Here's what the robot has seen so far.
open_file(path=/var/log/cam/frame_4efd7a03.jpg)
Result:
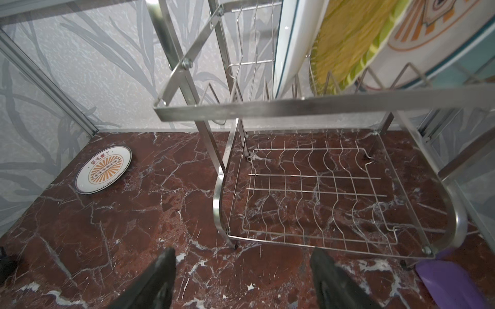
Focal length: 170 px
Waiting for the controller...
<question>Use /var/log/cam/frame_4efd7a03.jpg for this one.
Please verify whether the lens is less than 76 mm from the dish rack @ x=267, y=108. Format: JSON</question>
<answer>{"value": false}</answer>
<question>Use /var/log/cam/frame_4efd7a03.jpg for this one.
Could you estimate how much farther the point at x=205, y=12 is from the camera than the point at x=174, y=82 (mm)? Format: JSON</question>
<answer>{"value_mm": 249}</answer>
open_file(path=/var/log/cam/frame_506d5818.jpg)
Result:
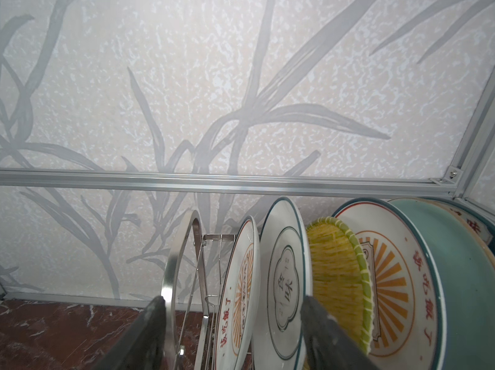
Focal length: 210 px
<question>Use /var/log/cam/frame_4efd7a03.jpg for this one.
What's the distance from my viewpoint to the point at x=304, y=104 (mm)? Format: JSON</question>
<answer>{"value_mm": 101}</answer>
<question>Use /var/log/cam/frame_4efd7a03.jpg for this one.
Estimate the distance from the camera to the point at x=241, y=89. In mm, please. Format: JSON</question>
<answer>{"value_mm": 524}</answer>
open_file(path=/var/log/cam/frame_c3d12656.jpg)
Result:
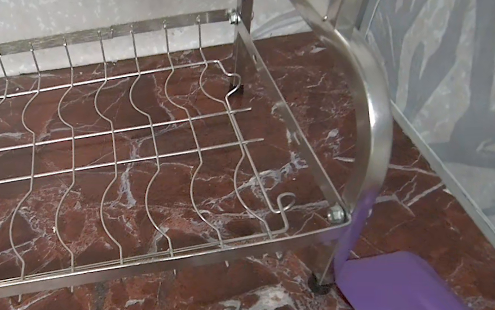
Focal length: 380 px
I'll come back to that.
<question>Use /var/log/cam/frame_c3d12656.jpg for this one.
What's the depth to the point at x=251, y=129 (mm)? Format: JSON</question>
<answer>{"value_mm": 410}</answer>
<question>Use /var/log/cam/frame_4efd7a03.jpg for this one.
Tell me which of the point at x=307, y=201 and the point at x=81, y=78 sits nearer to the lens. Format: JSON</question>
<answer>{"value": "point at x=307, y=201"}</answer>
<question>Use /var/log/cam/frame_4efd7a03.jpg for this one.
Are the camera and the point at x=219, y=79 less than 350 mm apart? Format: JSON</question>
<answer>{"value": false}</answer>
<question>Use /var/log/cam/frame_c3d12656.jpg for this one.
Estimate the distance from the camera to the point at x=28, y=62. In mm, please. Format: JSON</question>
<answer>{"value_mm": 466}</answer>
